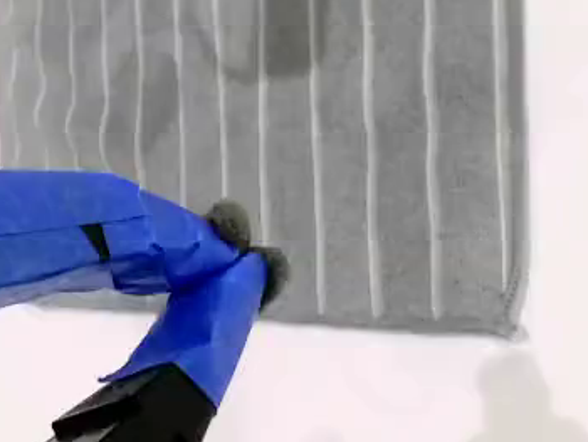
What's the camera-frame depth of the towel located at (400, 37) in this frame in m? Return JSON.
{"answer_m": 0.27}

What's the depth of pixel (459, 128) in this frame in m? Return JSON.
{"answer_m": 0.26}

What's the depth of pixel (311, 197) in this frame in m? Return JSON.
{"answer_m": 0.30}

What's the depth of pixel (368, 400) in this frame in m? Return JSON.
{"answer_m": 0.28}

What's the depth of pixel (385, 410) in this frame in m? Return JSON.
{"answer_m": 0.27}

